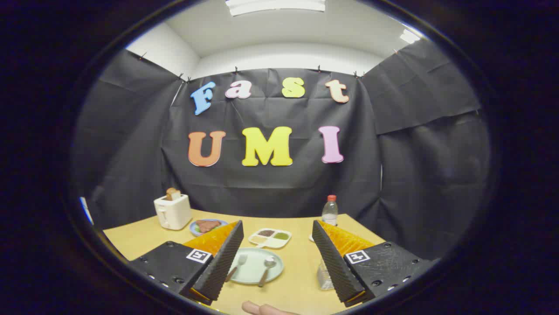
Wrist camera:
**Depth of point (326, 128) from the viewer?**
100.8 centimeters

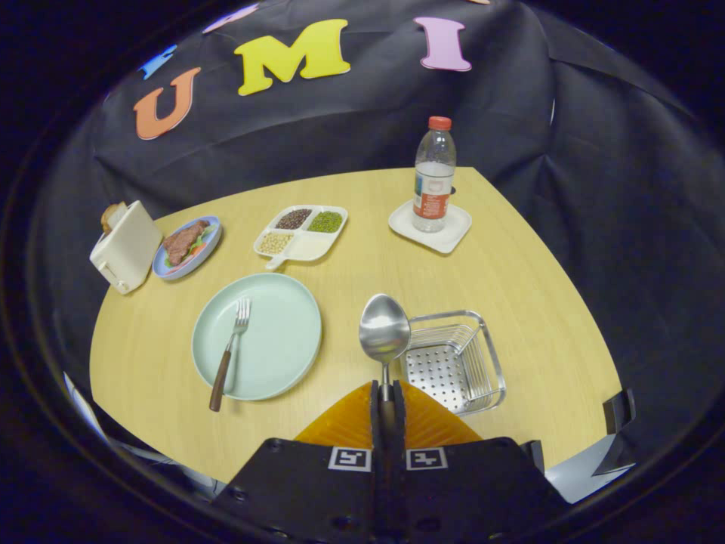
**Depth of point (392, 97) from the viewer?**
55.3 centimeters

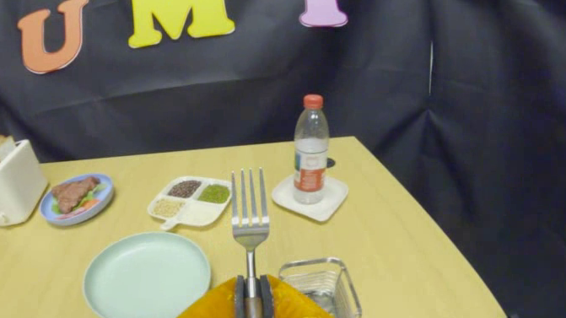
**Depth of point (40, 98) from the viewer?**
65.9 centimeters

